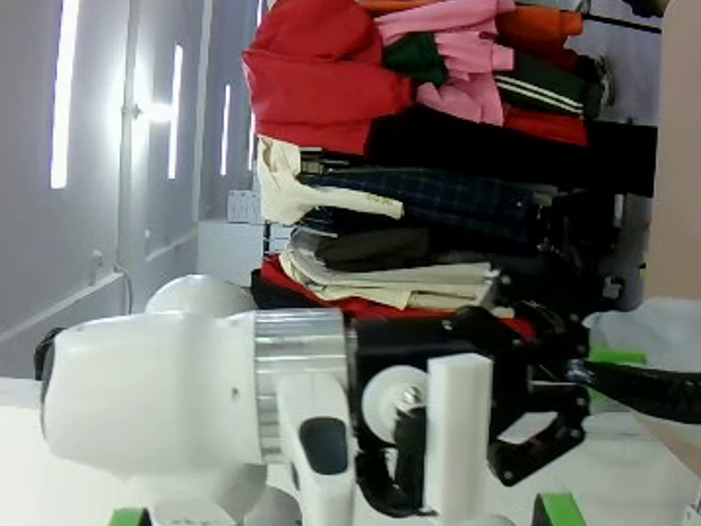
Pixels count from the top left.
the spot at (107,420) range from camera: 35.6 centimetres
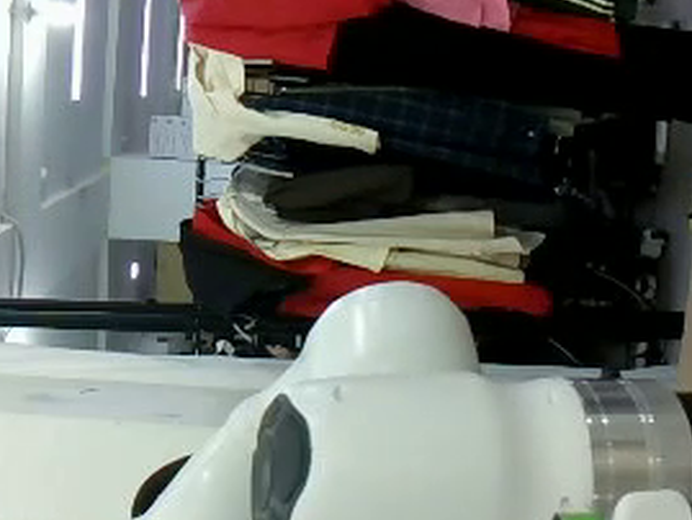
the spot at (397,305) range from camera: 46.3 centimetres
